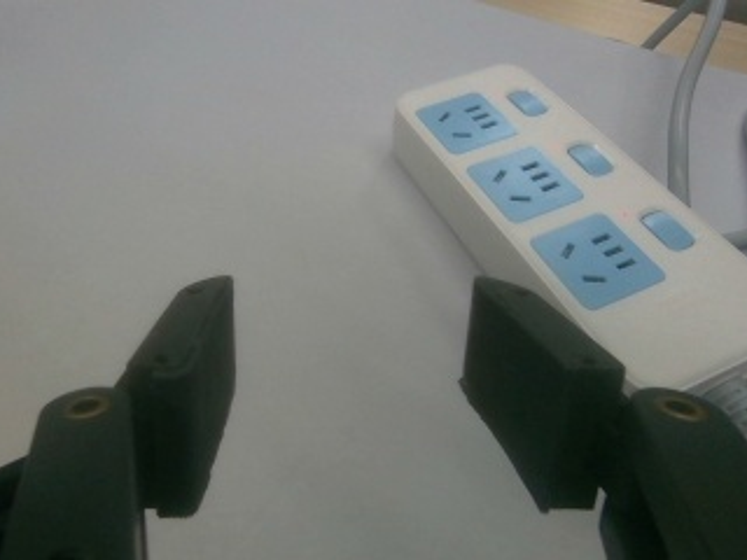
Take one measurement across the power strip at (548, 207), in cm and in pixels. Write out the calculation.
Physical span ≈ 16.5 cm
Opposite edges: (414, 92), (738, 370)
Span in the image = sqrt((738 - 414)^2 + (370 - 92)^2) = 427 px
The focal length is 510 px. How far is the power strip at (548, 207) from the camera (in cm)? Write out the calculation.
Depth = focal length * physical span / span in the image = 510 * 16.5 / 427 = 19.7 cm
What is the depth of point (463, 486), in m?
0.167
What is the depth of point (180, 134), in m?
0.277
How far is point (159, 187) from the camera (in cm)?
25.4
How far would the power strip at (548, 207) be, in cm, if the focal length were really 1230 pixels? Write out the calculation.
Depth = focal length * physical span / span in the image = 1230 * 16.5 / 427 = 47.5 cm
